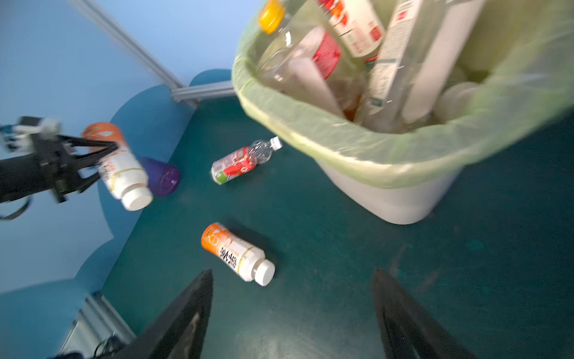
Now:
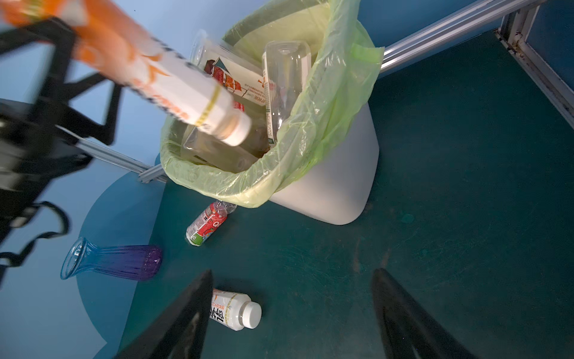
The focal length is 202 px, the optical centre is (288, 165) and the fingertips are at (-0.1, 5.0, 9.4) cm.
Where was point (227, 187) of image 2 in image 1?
[360, 148]
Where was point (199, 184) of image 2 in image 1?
[302, 128]
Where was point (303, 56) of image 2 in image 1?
[458, 2]
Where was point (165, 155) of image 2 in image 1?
[243, 75]
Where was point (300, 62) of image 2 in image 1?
[446, 11]
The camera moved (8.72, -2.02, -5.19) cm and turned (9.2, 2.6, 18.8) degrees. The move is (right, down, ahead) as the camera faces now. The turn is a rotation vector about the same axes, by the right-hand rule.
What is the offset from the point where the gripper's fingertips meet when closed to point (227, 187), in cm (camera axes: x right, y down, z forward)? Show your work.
In image 1: (360, 148)
Lens distortion: small
With the camera's turn undone = (360, 148) rotated by (-9.2, -2.6, -18.8) degrees = (346, 160)
Parallax in x = 346 - 227 = 119 px
Pixels from centre = 346 - 288 = 58 px
Depth = (focal length × move right - pixels from centre × move ahead) / parallax = (202 × 8.72 - 58 × (-5.19)) / 119 = (1761.44 - (-301.02)) / 119 = 2062.46 / 119 = 17.3 cm
Right of the camera = (x - centre x) × depth / focal length = (227 - 288) × 17.3 / 202 = -5.2 cm
Down from the camera = (y - centre y) × depth / focal length = (187 - 165) × 17.3 / 202 = 1.9 cm
From the fingertips = (right, down, depth) - fingertips = (-5.2, 1.9, 17.3) - (-0.1, 5.0, 9.4) = (-5.1, -3.1, 7.9) cm
Between the fingers? no
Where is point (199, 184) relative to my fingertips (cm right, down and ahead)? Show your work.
In image 1: (302, 128)
Lens distortion: small
With the camera's turn undone = (302, 128) rotated by (-9.2, -2.6, -18.8) degrees = (286, 159)
Parallax in x = 286 - 199 = 87 px
Pixels from centre = 286 - 288 = -2 px
Depth = (focal length × move right - pixels from centre × move ahead) / parallax = (202 × 8.72 - (-2) × (-5.19)) / 87 = (1761.44 - 10.38) / 87 = 1751.06 / 87 = 20.1 cm
Right of the camera = (x - centre x) × depth / focal length = (199 - 288) × 20.1 / 202 = -8.9 cm
Down from the camera = (y - centre y) × depth / focal length = (184 - 165) × 20.1 / 202 = 1.9 cm
From the fingertips = (right, down, depth) - fingertips = (-8.9, 1.9, 20.1) - (-0.1, 5.0, 9.4) = (-8.8, -3.1, 10.7) cm
Between the fingers? no
